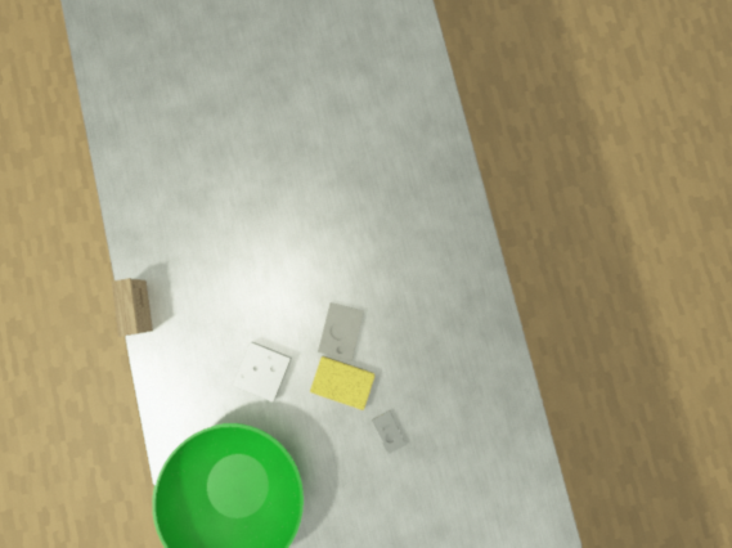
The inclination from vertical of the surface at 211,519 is 55 deg.
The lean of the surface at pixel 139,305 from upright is 1 deg.
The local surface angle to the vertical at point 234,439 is 47 deg.
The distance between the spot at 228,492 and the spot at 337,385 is 27 centimeters.
